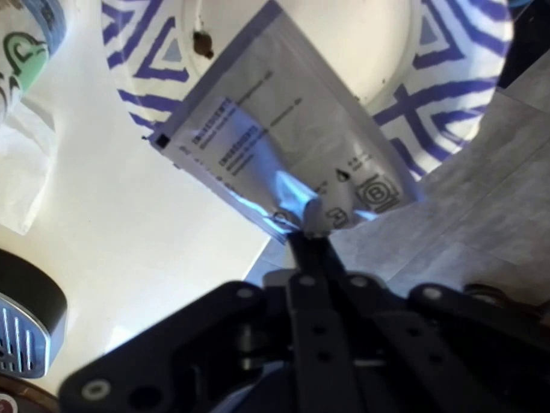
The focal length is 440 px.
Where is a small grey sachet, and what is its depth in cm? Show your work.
Position in the image: (282, 132)
Opposite edges: (209, 70), (372, 218)
Size in pixels = sqrt((372 - 209)^2 + (218 - 70)^2) = 220 px
Actual size ≈ 7.5 cm
Distance = focal length * actual size / size in pixels = 440 * 7.5 / 220 = 15.0 cm
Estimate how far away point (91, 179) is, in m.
0.29
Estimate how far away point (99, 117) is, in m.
0.25
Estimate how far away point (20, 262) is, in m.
0.38
